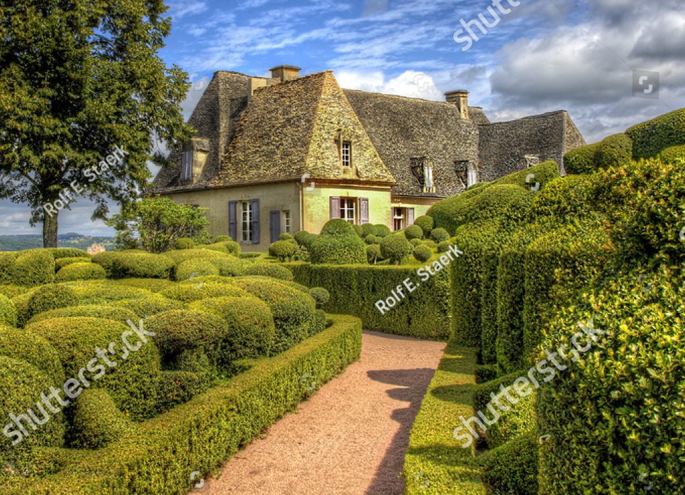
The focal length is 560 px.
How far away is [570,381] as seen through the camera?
3.32 m

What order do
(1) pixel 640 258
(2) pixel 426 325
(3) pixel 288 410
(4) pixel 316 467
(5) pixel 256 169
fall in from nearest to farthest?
(1) pixel 640 258 < (4) pixel 316 467 < (3) pixel 288 410 < (2) pixel 426 325 < (5) pixel 256 169

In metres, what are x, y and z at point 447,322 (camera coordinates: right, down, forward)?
(2.71, 1.92, 15.01)

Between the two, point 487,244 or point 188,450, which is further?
point 487,244

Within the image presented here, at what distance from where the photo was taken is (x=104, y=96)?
20.3 m

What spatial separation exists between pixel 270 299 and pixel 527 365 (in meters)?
4.53

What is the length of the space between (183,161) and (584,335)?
28.7 metres

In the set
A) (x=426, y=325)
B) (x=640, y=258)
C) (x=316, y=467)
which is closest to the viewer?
(x=640, y=258)

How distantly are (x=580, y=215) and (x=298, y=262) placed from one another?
11.7 metres

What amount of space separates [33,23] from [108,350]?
17528 mm

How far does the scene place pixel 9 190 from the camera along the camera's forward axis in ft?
70.7

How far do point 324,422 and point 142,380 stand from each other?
10.2 feet

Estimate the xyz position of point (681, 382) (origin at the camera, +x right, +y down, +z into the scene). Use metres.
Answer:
(1.68, 0.66, 2.96)

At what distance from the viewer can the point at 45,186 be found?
21.1 meters

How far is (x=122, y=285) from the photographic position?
32.2ft

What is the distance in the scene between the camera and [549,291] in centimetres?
651

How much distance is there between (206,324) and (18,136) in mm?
16302

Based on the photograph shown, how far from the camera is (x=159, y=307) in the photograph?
7404 millimetres

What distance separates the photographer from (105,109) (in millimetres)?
19997

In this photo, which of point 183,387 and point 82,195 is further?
point 82,195

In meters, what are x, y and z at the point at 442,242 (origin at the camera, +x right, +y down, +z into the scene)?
(3.59, -0.23, 20.53)

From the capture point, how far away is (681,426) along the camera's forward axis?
114 inches
